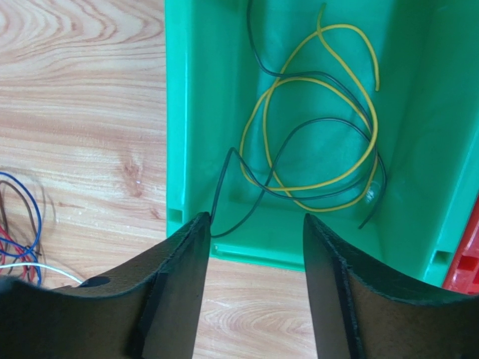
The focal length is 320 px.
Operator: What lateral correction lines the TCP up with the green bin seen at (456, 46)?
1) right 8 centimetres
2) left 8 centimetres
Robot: 1
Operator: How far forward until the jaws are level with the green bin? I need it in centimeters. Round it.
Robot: 5 centimetres
